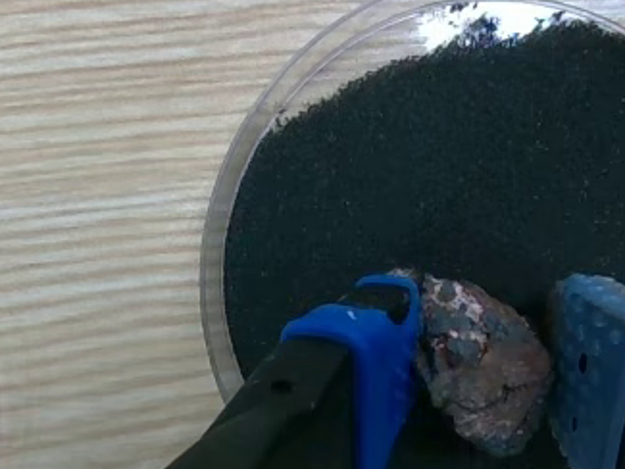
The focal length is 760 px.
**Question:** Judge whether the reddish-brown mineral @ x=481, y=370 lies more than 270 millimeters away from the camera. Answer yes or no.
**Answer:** no

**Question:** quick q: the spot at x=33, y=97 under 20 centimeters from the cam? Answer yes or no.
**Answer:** yes

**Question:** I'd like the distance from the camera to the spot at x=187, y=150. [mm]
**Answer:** Roughly 126 millimeters from the viewpoint.

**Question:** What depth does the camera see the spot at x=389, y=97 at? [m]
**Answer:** Maybe 0.124 meters.

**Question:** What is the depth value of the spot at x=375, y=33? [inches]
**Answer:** I'd say 4.9 inches.

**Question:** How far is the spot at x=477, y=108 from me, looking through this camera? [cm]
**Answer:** Its depth is about 12.3 centimeters.

